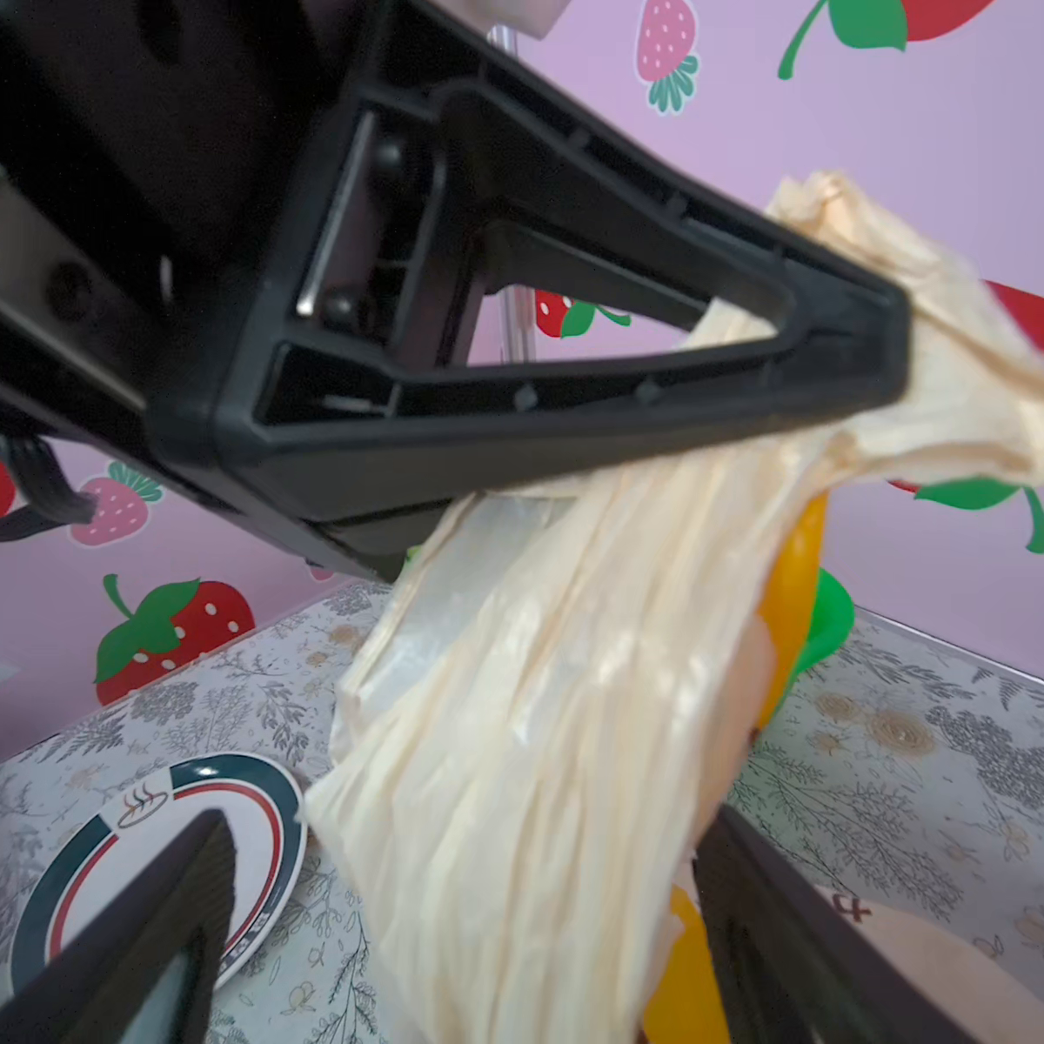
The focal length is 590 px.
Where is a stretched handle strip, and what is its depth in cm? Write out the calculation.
Position in the image: (545, 677)
Opposite edges: (386, 969), (952, 254)
Size in pixels = √((952 - 386)² + (969 - 254)²) = 912 px
Real size ≈ 11.1 cm
Distance from the camera = focal length × real size / size in pixels = 590 × 11.1 / 912 = 7.2 cm
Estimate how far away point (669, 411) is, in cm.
6.9
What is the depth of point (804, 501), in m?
0.068
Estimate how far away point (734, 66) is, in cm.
51.0
